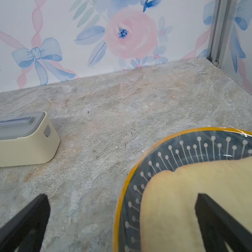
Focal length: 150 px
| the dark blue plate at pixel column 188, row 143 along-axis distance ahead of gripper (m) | 0.093 |
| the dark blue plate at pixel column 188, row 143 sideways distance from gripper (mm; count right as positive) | +76 |
